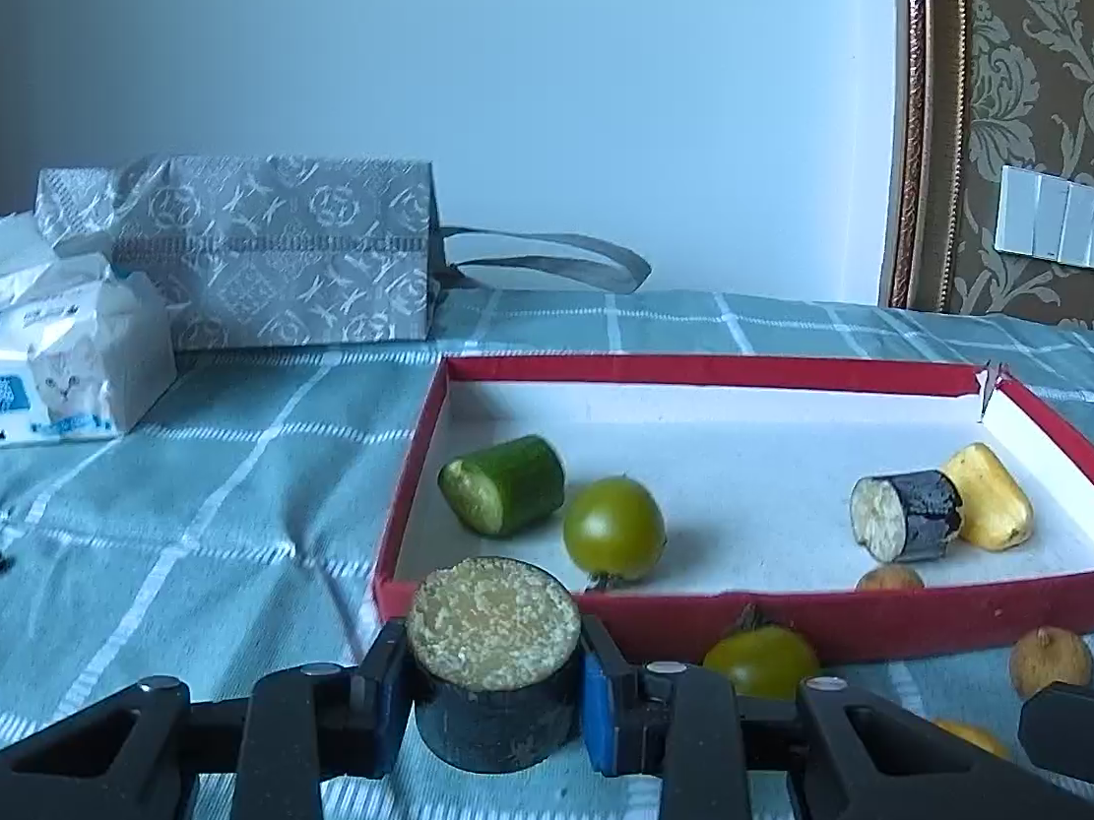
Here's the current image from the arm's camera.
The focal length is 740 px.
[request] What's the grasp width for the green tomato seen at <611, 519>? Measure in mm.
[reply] 35
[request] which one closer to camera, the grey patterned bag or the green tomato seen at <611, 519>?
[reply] green tomato
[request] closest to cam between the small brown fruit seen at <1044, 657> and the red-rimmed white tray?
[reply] small brown fruit
